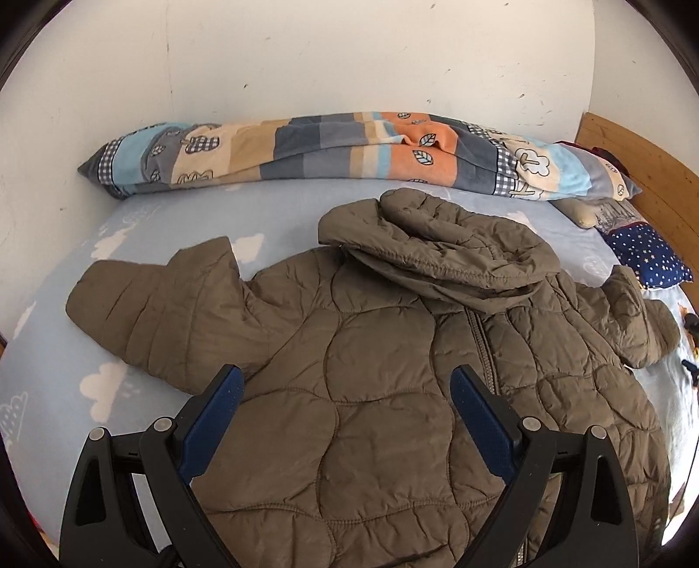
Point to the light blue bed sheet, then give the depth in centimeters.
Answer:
[166, 219], 49.7 centimeters

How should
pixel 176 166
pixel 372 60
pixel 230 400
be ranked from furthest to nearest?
pixel 372 60 → pixel 176 166 → pixel 230 400

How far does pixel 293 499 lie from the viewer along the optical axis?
5.51 inches

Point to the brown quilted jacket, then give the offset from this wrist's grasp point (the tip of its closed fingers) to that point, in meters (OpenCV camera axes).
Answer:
(385, 393), offset (0.030, 0.048, 0.077)

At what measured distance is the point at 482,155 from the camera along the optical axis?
0.564m

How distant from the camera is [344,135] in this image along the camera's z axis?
1.881ft

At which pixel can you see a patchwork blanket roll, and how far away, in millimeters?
[350,153], 573 millimeters

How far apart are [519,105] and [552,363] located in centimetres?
116.4

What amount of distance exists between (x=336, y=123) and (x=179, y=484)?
726 millimetres

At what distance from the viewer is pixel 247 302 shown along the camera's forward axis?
0.272m

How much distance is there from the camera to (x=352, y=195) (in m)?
0.553

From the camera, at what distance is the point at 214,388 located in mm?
88

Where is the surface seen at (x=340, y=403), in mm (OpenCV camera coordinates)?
(-6, 88, 200)

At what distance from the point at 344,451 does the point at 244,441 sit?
2.94 inches

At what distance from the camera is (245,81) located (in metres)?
0.759

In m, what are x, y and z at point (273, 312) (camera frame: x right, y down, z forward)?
(-0.077, 0.021, 0.269)

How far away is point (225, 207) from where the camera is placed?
0.517m

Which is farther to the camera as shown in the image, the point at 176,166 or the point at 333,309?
the point at 176,166

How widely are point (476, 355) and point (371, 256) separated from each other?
142 mm

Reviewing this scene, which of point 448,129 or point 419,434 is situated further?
point 448,129
